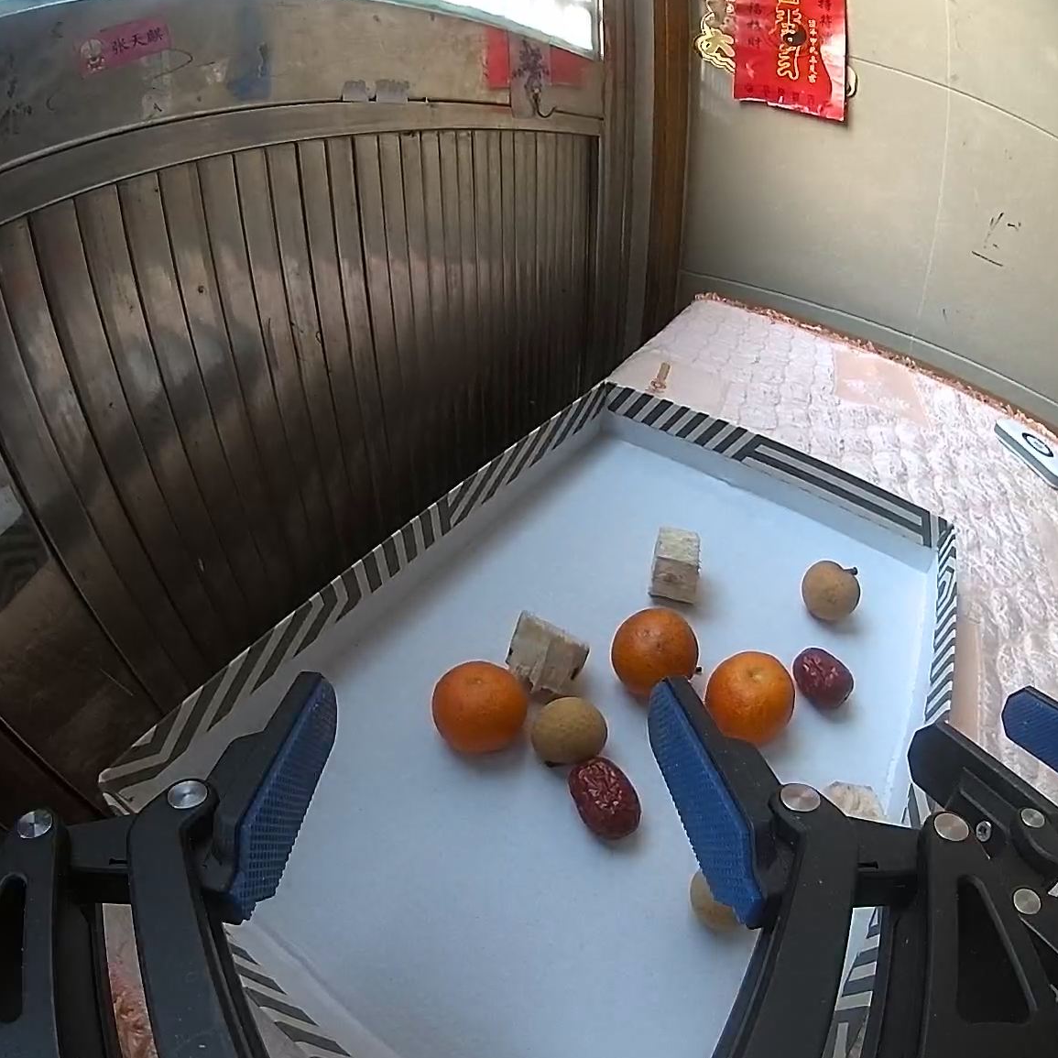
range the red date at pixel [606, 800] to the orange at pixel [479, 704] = 5 centimetres
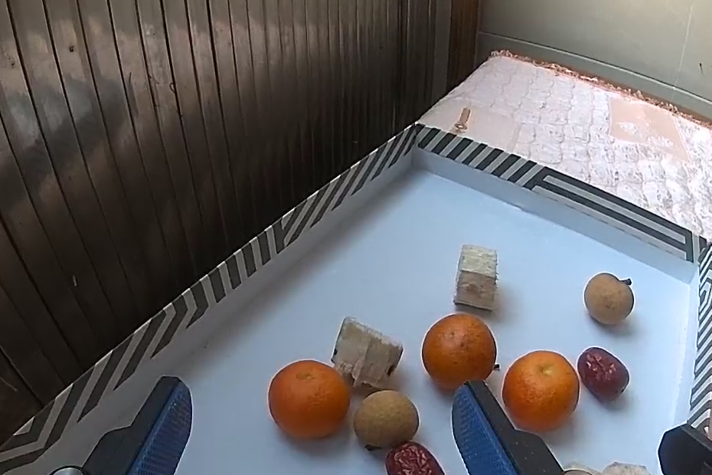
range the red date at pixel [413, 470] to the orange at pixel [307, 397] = 5 centimetres
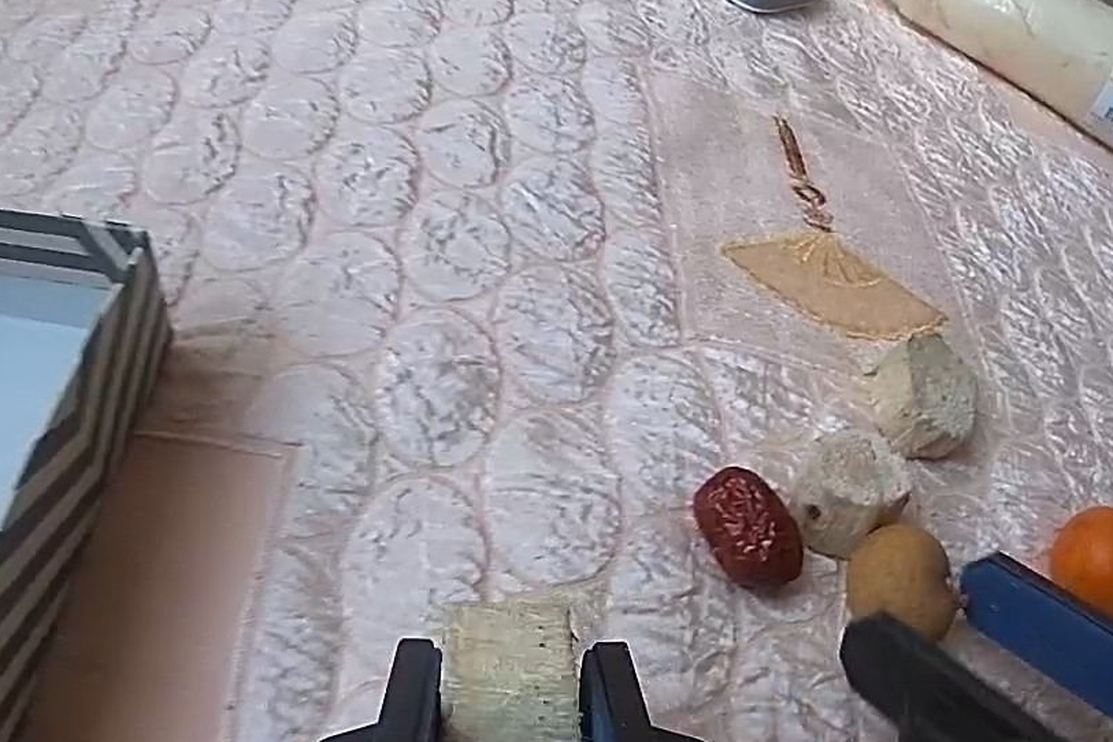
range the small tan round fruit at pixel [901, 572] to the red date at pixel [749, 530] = 3 centimetres
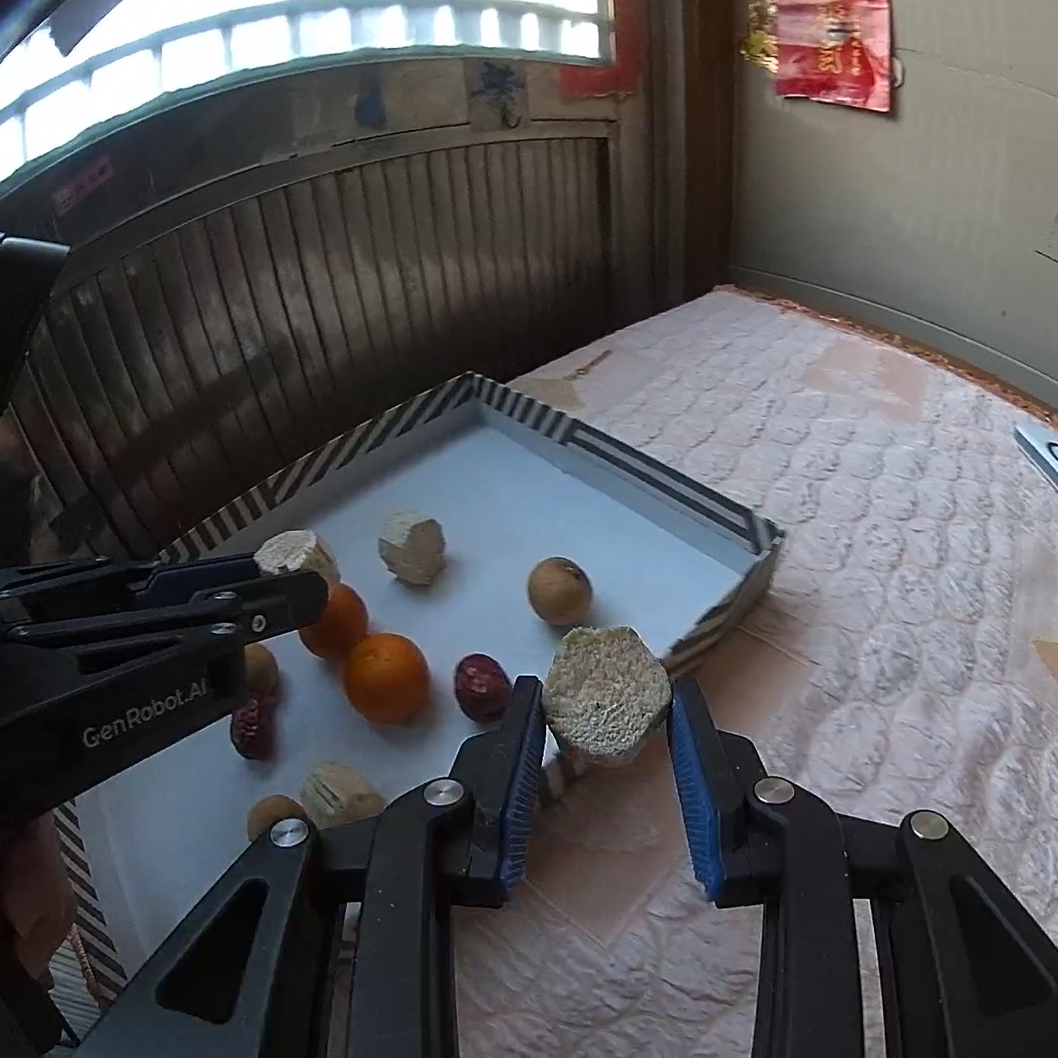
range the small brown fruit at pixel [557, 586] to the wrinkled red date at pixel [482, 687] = 5 centimetres
